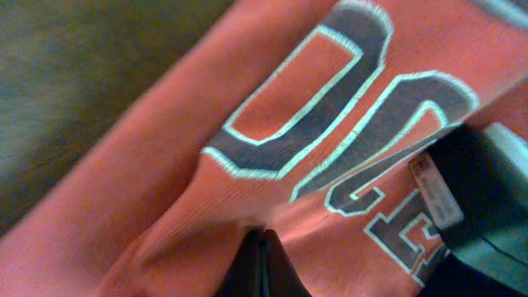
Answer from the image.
[request] Should the gripper go up or down in the onboard camera view so it's aimed squarely at the T-shirt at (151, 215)? Tell me briefly.
[reply] Should be up.
[request] The T-shirt, left or right of the fingertips, and how much in cm? Round it. Tell me briefly.
[reply] 3 centimeters to the left, roughly.
[request] How far from the camera would you say the T-shirt is in cm? Round it. Tell me briefly.
[reply] That's 8 centimeters.
